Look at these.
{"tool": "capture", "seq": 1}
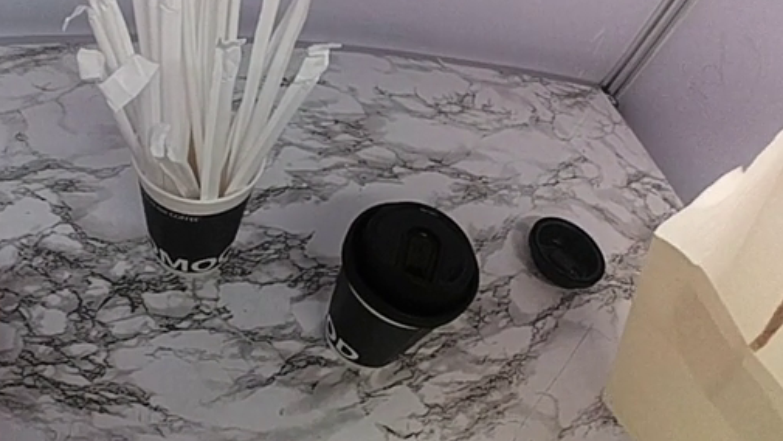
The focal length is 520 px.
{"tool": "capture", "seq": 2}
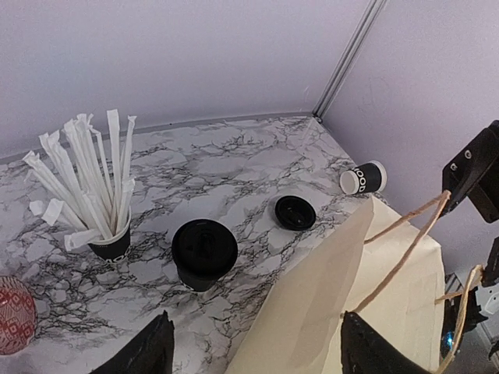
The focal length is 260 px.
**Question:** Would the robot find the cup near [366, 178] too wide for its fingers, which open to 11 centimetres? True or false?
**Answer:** False.

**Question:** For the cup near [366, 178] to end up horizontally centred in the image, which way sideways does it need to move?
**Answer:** Left.

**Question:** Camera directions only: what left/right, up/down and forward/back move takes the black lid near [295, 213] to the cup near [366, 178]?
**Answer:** Right by 20.3 centimetres, up by 8.1 centimetres and forward by 7.8 centimetres.

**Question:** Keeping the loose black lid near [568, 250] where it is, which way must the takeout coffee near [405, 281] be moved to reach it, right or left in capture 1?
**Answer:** Right.

